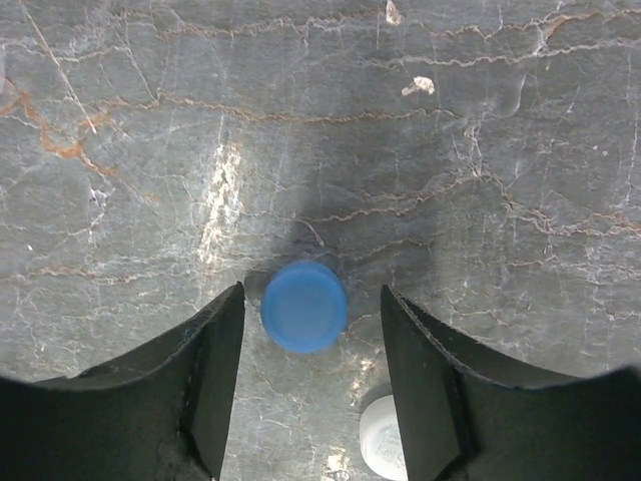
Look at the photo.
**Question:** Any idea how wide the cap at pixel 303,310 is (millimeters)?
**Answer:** 30 millimeters

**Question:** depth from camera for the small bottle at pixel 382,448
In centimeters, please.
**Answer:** 15.7 centimeters

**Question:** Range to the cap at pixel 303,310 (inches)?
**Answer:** 5.4 inches

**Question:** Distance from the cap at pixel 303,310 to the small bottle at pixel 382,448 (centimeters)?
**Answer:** 7.0 centimeters

